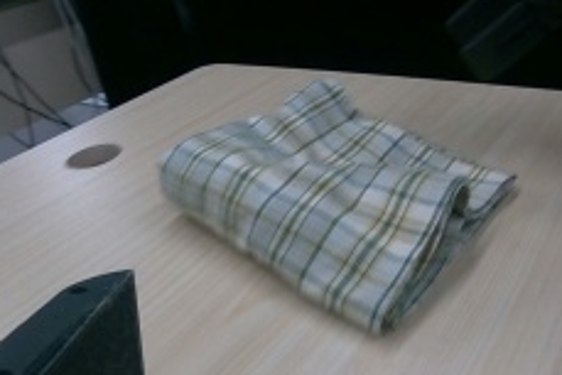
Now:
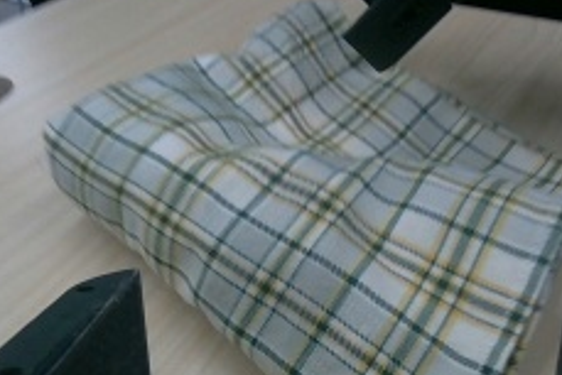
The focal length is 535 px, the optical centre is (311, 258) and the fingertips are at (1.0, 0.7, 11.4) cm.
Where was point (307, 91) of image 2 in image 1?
[318, 135]
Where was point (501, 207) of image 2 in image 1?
[421, 181]
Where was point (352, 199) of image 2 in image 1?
[337, 183]
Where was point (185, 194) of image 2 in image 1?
[242, 185]
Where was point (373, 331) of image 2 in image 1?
[346, 246]
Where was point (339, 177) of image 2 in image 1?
[330, 172]
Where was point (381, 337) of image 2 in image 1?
[350, 249]
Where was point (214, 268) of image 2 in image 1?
[258, 223]
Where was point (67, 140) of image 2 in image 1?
[171, 165]
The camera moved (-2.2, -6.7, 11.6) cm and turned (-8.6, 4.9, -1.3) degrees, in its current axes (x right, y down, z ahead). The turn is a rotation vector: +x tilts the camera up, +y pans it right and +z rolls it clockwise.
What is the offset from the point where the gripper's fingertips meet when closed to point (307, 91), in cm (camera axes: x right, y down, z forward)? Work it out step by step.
In image 1: (318, 135)
Lens distortion: small
Corrected for the turn = (318, 135) rotated by (8.6, -4.9, 1.3) degrees = (275, 46)
Parallax in y = 46 - 91 = -45 px
Pixels from centre = 46 - 258 = -212 px
Depth = (focal length * move down - pixels from centre * move ahead) / parallax = (535 * (-6.7) - (-212) * 11.6) / (-45) = (-3584.5 - (-2459.2)) / (-45) = -1125.3 / (-45) = 25.0 cm
Right of the camera = (x - centre x) * depth / focal length = (307 - 311) * 25.0 / 535 = -0.2 cm
Down from the camera = (y - centre y) * depth / focal length = (91 - 258) * 25.0 / 535 = -7.8 cm
From the fingertips = (right, down, depth) - fingertips = (-0.2, -7.8, 25.0) - (1.0, 0.7, 11.4) = (-1.2, -8.5, 13.6) cm
Is that point where the fingertips would close? no
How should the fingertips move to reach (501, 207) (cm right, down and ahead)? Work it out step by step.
In image 1: (421, 181)
Lens distortion: small
Corrected for the turn = (421, 181) rotated by (8.6, -4.9, 1.3) degrees = (379, 100)
Parallax in x = 379 - 501 = -122 px
Pixels from centre = 379 - 311 = 68 px
Depth = (focal length * move right - pixels from centre * move ahead) / parallax = (535 * (-2.2) - 68 * 11.6) / (-122) = (-1177 - 788.8) / (-122) = -1965.8 / (-122) = 16.1 cm
Right of the camera = (x - centre x) * depth / focal length = (501 - 311) * 16.1 / 535 = 5.7 cm
Down from the camera = (y - centre y) * depth / focal length = (207 - 258) * 16.1 / 535 = -1.5 cm
From the fingertips = (right, down, depth) - fingertips = (5.7, -1.5, 16.1) - (1.0, 0.7, 11.4) = (4.7, -2.2, 4.7) cm
Is that point where the fingertips would close? no
